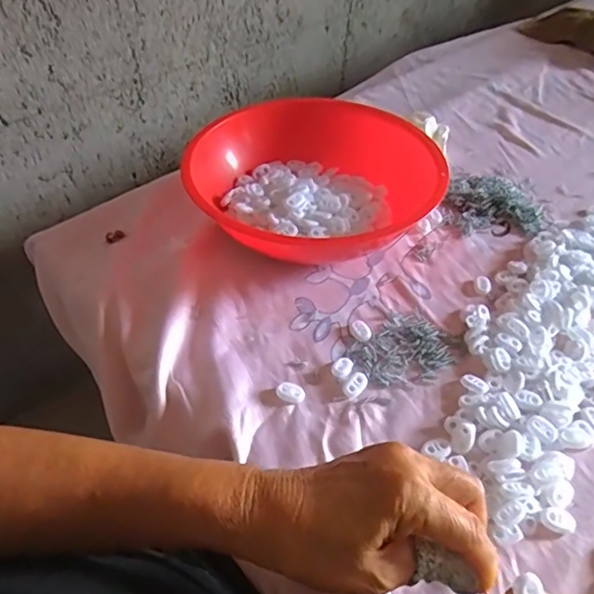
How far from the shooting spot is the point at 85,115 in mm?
770

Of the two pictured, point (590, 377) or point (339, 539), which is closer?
point (339, 539)

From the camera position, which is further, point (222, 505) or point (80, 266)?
point (80, 266)

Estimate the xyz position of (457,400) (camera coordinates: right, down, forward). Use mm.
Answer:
(126, 82, 451)

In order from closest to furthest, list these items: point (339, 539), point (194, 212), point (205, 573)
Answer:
1. point (339, 539)
2. point (205, 573)
3. point (194, 212)

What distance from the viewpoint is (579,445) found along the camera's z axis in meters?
0.419

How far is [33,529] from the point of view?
11.64 inches

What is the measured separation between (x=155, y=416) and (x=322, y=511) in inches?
8.22

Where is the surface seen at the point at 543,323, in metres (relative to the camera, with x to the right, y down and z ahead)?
(0.213, 0.023, 0.496)

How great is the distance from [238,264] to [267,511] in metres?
0.302

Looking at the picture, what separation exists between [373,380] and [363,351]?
3.0 cm

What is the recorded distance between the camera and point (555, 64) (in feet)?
2.930

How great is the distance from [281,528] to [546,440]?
0.761ft

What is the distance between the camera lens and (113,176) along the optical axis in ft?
2.810

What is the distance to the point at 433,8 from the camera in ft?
3.846

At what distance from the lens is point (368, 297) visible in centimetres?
53.3

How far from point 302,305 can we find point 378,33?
787mm

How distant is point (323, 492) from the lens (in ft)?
0.961

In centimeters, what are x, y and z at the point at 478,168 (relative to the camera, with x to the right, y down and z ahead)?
(21.6, -15.3, 68.5)

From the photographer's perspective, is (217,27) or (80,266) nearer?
(80,266)

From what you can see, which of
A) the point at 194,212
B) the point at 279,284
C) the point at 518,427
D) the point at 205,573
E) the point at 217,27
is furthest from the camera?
the point at 217,27

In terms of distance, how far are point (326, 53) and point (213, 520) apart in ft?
3.032

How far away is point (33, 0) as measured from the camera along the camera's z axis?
25.64 inches
